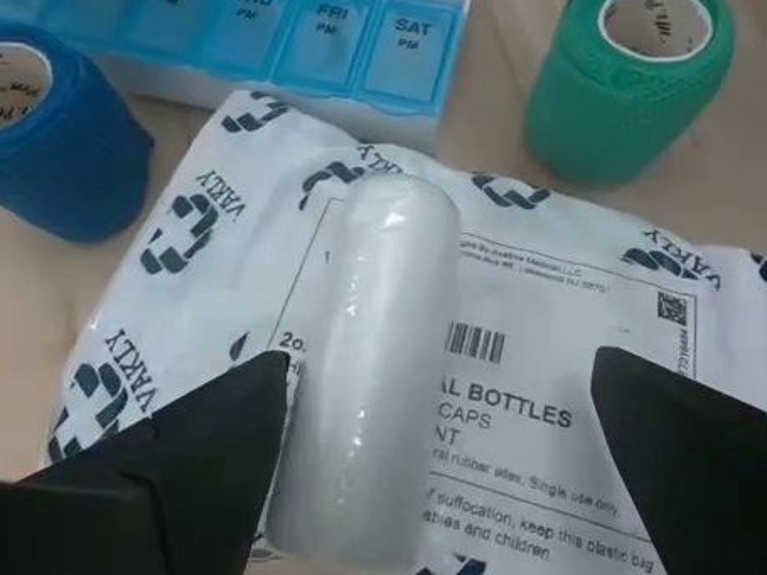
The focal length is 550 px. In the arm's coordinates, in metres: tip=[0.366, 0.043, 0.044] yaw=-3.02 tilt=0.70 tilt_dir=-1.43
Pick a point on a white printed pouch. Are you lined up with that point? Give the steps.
White printed pouch: pixel (525, 388)
Going straight down, the gripper lands at: (442, 367)
Error right in the picture ≈ 0.019 m
Error up in the picture ≈ -0.002 m
Picture right, in the arm's axes = (cos(yaw), sin(yaw)) = (cos(-3.02), sin(-3.02)) = (-0.993, -0.121)
Picture up, in the arm's axes = (-sin(yaw), cos(yaw)) = (0.121, -0.993)
Move = error right × picture right + error up × picture up = 0.019 × (-0.993, -0.121) + (-0.002) × (0.121, -0.993) = (-0.019, 0.000) m
New position = tip + move = (0.366, 0.043) + (-0.019, 0.000) = (0.347, 0.043) m
Distance to move = √((-0.019)² + 0.000²) = 0.019 m
Lined up (within 0.02 m)? 0.019 < 0.02, so yes
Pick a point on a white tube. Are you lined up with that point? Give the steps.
White tube: pixel (361, 356)
Going straight down, the gripper lands at: (442, 367)
Error right in the picture ≈ -0.015 m
Error up in the picture ≈ 0.001 m
Picture right, in the arm's axes = (cos(yaw), sin(yaw)) = (cos(-3.02), sin(-3.02)) = (-0.993, -0.121)
Picture up, in the arm's axes = (-sin(yaw), cos(yaw)) = (0.121, -0.993)
Move = error right × picture right + error up × picture up = -0.015 × (-0.993, -0.121) + 0.001 × (0.121, -0.993) = (0.015, 0.001) m
New position = tip + move = (0.366, 0.043) + (0.015, 0.001) = (0.381, 0.044) m
Distance to move = √(0.015² + 0.001²) = 0.015 m
Lined up (within 0.02 m)? 0.015 < 0.02, so yes
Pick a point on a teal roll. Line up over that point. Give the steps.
Teal roll: pixel (632, 69)
Going straight down, the gripper lands at: (442, 367)
Error right in the picture ≈ 0.052 m
Error up in the picture ≈ 0.077 m
Picture right, in the arm's axes = (cos(yaw), sin(yaw)) = (cos(-3.02), sin(-3.02)) = (-0.993, -0.121)
Picture up, in the arm's axes = (-sin(yaw), cos(yaw)) = (0.121, -0.993)
Move = error right × picture right + error up × picture up = 0.052 × (-0.993, -0.121) + 0.077 × (0.121, -0.993) = (-0.042, -0.083) m
New position = tip + move = (0.366, 0.043) + (-0.042, -0.083) = (0.324, -0.040) m
Distance to move = √((-0.042)² + (-0.083)²) = 0.093 m
Lined up before moving (within 0.02 m)? 0.093 ≥ 0.02, so no
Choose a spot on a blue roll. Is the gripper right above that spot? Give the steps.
Blue roll: pixel (17, 128)
Going straight down, the gripper lands at: (442, 367)
Error right in the picture ≈ -0.104 m
Error up in the picture ≈ 0.061 m
Picture right, in the arm's axes = (cos(yaw), sin(yaw)) = (cos(-3.02), sin(-3.02)) = (-0.993, -0.121)
Picture up, in the arm's axes = (-sin(yaw), cos(yaw)) = (0.121, -0.993)
Move = error right × picture right + error up × picture up = -0.104 × (-0.993, -0.121) + 0.061 × (0.121, -0.993) = (0.111, -0.048) m
New position = tip + move = (0.366, 0.043) + (0.111, -0.048) = (0.477, -0.005) m
Distance to move = √(0.111² + (-0.048)²) = 0.121 m
Lined up (within 0.02 m)? 0.121 ≥ 0.02, so no
